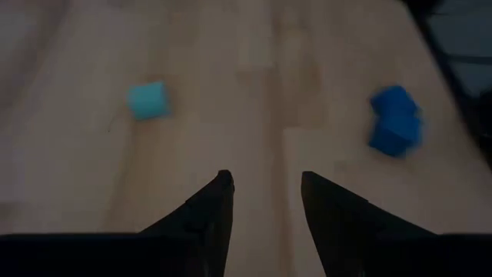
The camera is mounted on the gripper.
**Question:** Would light from a torch held at the cube at pixel (397, 134) have to travel left or right across the picture to reach the light blue block at pixel (147, 95)?
[1] right
[2] left
**Answer:** [2] left

**Question:** When the light blue block at pixel (147, 95) and the cube at pixel (397, 134) are slid together sideways, which edge of the cube at pixel (397, 134) makes contact, right or left?
[1] right
[2] left
**Answer:** [2] left

